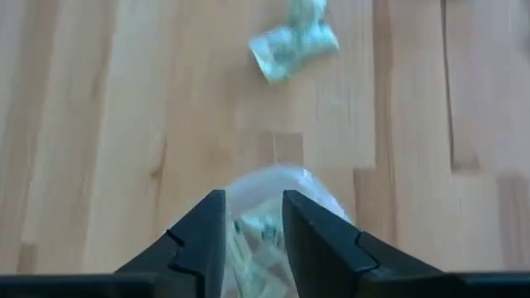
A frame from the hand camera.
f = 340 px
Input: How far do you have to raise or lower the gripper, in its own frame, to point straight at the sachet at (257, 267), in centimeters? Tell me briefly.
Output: 7.1 centimetres down relative to the gripper axis.
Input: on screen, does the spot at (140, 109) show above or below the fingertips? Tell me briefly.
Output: The spot at (140, 109) appears above the fingertips in the frame.
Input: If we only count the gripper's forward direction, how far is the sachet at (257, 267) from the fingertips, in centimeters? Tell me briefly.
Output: Roughly 5.7 centimetres ahead of the tips.
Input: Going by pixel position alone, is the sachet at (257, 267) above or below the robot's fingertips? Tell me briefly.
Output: The sachet at (257, 267) appears below the robot's fingertips in the image.
